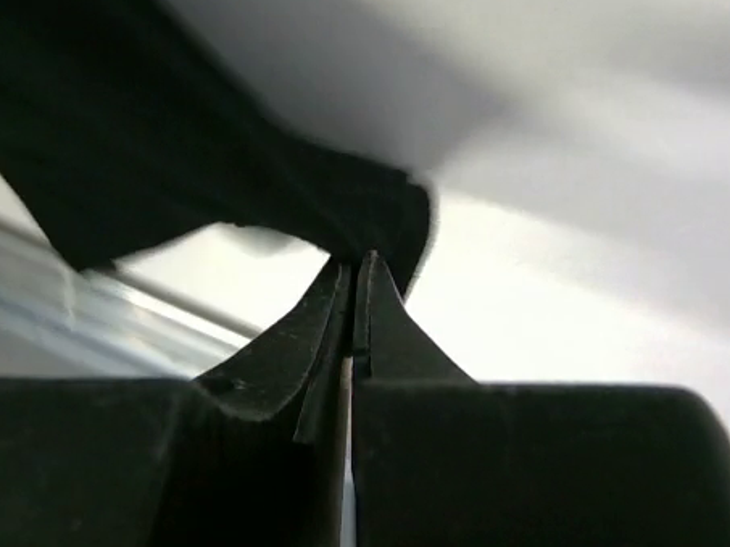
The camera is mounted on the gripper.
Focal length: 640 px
Only counting the approach direction, the black cloth seen at <107, 115> is forward of the fingertip plane by 10.9 cm.
Relative to the gripper, the black cloth seen at <107, 115> is on the left.
